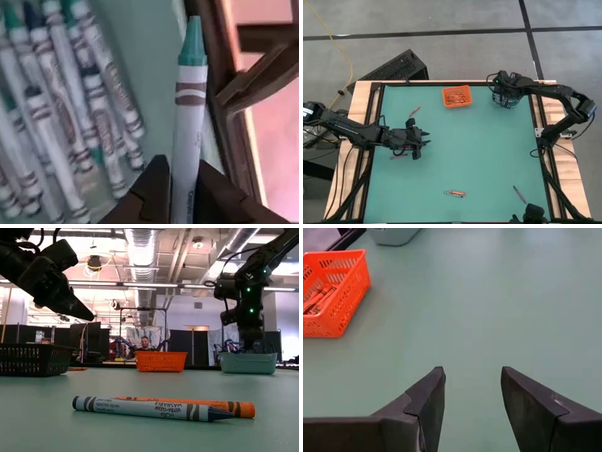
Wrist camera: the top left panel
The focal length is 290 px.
<question>Check whether the teal crayon @ (187, 114) sits less than 20 mm away from the jaw tips. Write 1 for yes and 0 for no.</question>
<answer>0</answer>
